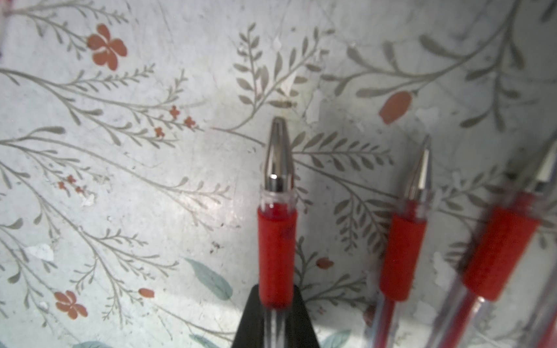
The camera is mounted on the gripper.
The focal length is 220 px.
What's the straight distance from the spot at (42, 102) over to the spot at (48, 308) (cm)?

Straight line: 10.5 cm.

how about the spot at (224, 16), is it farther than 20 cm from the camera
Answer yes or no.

No.

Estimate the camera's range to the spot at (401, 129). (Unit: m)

Roughly 0.073 m.

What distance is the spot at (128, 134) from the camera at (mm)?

Around 86 mm.

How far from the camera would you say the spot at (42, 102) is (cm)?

I'd estimate 8.7 cm.

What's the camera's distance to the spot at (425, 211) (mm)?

That's 77 mm.

